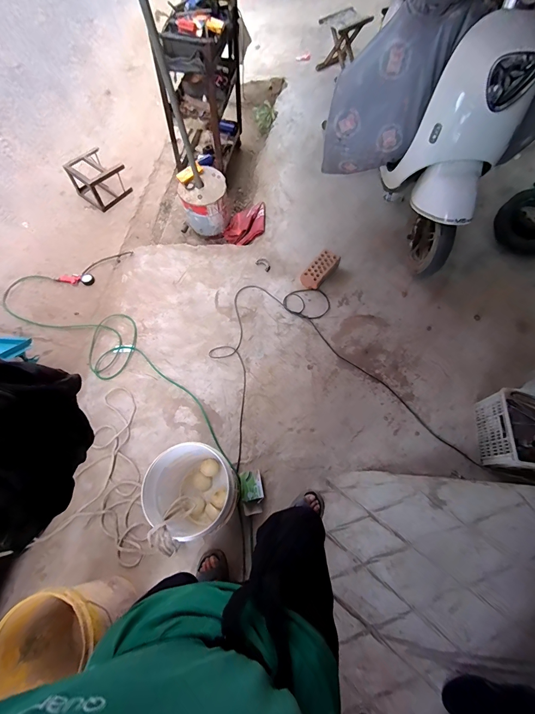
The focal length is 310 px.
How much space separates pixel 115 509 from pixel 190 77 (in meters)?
2.621

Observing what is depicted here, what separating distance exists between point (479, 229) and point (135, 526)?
2.323 metres

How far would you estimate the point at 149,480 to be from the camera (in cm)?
111.5

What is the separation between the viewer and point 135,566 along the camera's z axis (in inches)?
49.74

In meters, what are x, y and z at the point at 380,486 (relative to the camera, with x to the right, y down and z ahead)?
(0.463, 0.532, 1.284)

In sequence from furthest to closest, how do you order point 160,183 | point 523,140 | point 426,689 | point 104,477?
point 160,183, point 523,140, point 104,477, point 426,689

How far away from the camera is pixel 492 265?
5.628 ft

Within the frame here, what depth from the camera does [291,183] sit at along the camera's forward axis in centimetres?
218.7

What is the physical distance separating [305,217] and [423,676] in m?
2.124

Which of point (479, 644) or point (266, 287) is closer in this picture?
point (479, 644)

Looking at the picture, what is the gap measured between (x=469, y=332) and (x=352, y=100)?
1212 millimetres

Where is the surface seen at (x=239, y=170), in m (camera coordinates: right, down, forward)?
(-0.218, -1.475, 2.485)

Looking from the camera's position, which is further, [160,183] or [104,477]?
[160,183]

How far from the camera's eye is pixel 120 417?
1546mm

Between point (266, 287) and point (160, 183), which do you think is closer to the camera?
point (266, 287)

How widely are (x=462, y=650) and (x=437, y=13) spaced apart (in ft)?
7.367

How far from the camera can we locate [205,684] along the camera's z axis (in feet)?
0.948

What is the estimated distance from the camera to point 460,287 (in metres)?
1.682

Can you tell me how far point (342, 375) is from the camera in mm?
1510

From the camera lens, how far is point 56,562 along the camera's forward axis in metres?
1.328

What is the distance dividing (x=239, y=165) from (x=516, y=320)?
2213mm

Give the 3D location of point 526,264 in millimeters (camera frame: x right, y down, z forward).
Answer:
(1462, -522, 1773)

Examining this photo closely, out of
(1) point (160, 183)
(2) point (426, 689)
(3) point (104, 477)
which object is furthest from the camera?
(1) point (160, 183)
